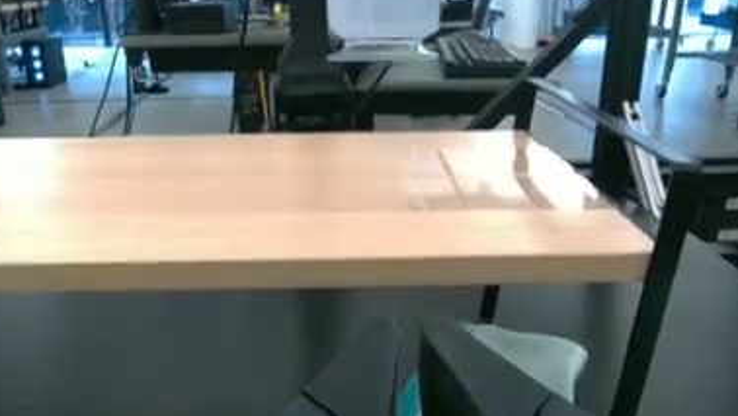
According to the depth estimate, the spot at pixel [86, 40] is 4355 millimetres from the camera.
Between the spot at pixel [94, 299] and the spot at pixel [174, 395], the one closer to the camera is the spot at pixel [174, 395].
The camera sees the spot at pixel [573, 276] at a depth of 238 millimetres.
